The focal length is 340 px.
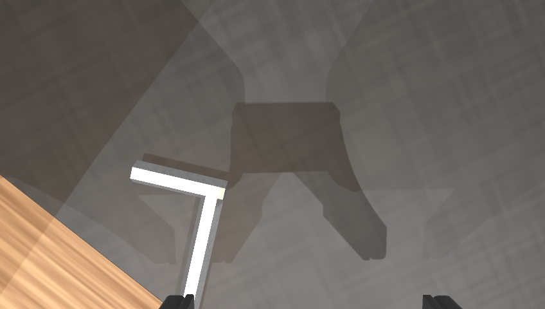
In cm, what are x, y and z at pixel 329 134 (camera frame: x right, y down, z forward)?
(1.9, -0.7, 11.3)

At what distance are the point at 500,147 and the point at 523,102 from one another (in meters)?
0.016

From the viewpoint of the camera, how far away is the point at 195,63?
0.110 m

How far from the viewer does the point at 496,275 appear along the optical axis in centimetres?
11.9

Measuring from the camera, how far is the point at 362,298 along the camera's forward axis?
119 millimetres

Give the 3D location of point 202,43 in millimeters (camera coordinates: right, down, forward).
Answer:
(-23, -36, 109)

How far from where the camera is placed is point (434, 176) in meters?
0.115

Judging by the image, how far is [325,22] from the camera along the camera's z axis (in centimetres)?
10.8

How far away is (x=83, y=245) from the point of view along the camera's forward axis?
0.116 metres

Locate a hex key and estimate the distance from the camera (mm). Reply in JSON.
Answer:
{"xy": [204, 218], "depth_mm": 109}

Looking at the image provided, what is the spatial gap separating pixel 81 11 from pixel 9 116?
1.65 inches

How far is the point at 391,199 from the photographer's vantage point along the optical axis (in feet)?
0.378

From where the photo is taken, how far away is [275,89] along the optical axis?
0.111 meters

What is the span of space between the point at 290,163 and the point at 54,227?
83 mm

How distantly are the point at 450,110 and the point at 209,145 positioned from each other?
0.264ft
